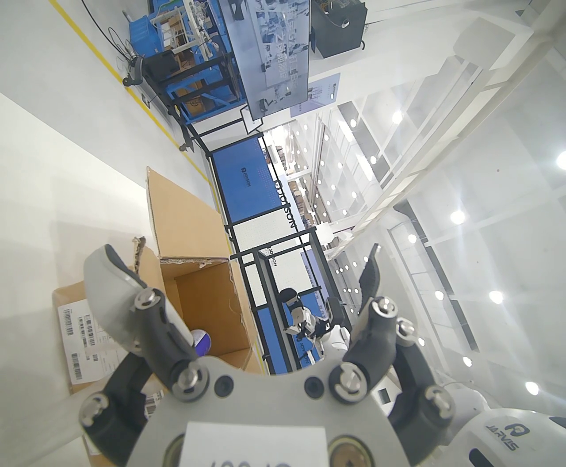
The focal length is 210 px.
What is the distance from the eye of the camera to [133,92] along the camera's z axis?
197.8 cm

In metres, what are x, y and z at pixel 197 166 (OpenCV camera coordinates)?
(-1.125, -1.096, 3.235)

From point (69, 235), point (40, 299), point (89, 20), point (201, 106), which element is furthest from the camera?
point (201, 106)

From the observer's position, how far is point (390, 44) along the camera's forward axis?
311.0cm

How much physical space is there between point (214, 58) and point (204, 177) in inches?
64.04

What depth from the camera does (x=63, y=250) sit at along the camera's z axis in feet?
0.941

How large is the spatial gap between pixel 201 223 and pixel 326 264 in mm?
808

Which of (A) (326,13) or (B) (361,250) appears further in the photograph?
(B) (361,250)

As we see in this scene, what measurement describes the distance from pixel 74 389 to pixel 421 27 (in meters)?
5.241

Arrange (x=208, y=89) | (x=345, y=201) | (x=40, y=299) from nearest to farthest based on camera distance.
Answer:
1. (x=40, y=299)
2. (x=208, y=89)
3. (x=345, y=201)

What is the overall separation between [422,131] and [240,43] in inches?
161.42

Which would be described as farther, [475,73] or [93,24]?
[475,73]

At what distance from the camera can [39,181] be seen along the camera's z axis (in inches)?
11.03

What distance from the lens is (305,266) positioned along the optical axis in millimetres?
3258

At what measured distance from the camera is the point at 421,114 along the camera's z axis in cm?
415.8

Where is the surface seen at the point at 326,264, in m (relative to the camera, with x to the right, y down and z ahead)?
(0.285, 0.139, 1.077)

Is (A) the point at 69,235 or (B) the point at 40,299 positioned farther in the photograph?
(A) the point at 69,235

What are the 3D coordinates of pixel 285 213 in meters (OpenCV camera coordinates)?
(0.245, -0.384, 3.487)

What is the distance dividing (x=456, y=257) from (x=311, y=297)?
360.6 cm

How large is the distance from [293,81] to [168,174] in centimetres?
186.7

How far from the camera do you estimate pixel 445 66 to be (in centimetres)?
369.5

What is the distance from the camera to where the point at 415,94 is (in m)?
4.067

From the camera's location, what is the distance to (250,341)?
20.96 inches
